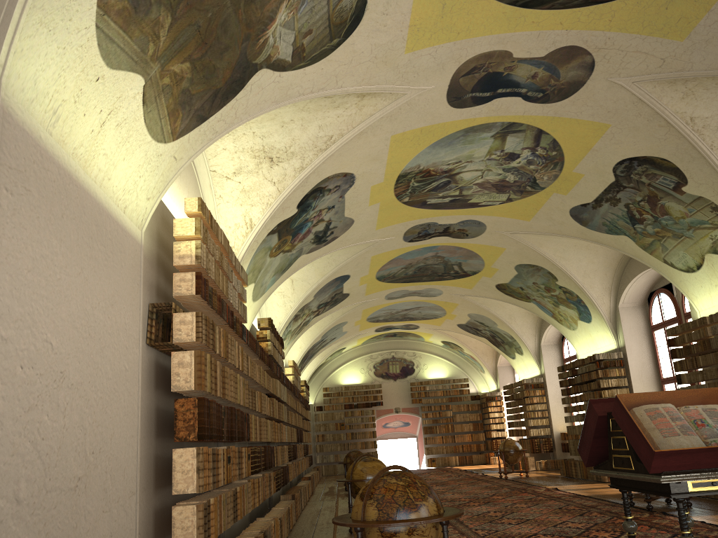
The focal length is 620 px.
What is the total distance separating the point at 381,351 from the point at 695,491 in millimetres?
31378

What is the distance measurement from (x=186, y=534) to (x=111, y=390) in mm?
2011

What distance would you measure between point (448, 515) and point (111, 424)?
3.23 m

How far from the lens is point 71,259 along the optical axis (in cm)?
512

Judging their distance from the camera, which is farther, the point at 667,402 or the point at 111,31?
the point at 667,402

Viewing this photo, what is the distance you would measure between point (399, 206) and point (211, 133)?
27.3 ft

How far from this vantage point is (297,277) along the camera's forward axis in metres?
18.6

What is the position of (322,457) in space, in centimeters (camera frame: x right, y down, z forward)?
(-201, 979, 3462)

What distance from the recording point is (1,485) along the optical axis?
3870 millimetres

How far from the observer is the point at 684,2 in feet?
28.4

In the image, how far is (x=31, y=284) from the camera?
440 centimetres

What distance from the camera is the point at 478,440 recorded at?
35.1 m

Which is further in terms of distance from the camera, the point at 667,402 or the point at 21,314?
the point at 667,402

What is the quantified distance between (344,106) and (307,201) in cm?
267

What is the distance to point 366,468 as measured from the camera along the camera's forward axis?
40.1ft

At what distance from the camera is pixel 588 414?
6948 millimetres

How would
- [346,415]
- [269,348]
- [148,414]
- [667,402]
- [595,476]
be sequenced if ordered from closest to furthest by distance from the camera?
[667,402] → [148,414] → [269,348] → [595,476] → [346,415]

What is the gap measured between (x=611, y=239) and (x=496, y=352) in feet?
63.2

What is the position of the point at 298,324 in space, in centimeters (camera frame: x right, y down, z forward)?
(-209, 149, 2138)

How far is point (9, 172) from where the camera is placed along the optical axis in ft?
13.8

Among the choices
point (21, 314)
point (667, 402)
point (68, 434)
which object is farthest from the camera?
point (667, 402)

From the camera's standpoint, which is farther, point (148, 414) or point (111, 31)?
point (148, 414)

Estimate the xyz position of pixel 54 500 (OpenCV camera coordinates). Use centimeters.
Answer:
(-223, 161, 456)
